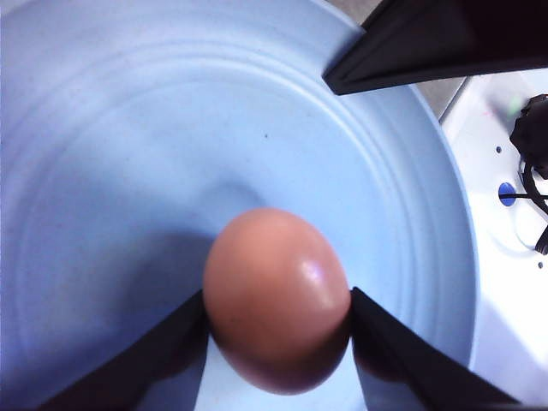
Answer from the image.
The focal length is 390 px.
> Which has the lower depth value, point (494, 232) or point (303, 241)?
point (303, 241)
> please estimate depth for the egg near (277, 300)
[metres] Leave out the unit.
0.14
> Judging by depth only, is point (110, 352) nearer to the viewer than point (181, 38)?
no
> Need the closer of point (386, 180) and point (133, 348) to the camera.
point (133, 348)
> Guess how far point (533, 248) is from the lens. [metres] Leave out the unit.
0.33
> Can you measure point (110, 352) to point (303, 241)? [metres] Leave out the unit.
0.10
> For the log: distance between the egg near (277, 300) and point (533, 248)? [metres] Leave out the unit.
0.29
